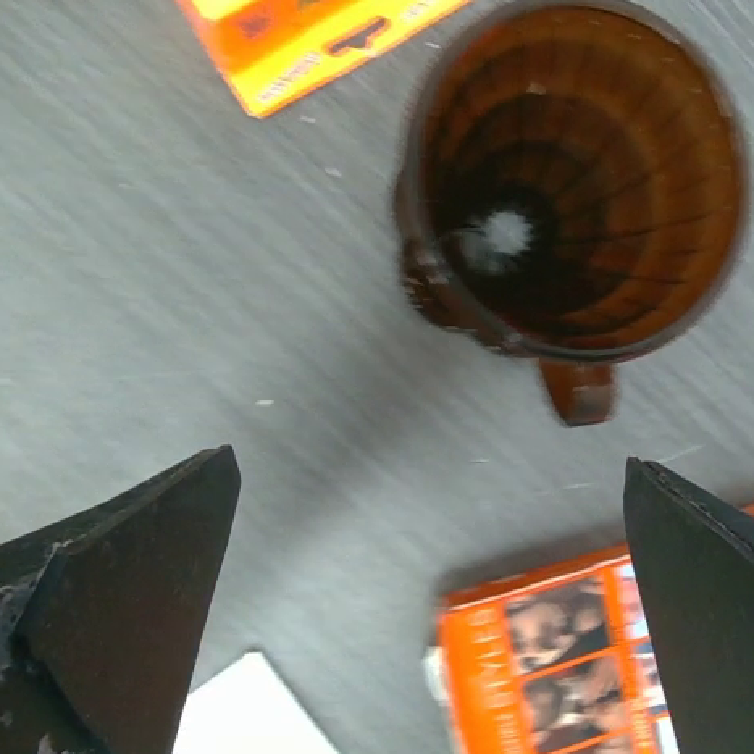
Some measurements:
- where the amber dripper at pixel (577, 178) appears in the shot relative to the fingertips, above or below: Above
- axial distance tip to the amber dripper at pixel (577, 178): 13.7 cm
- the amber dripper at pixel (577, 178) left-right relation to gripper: Right
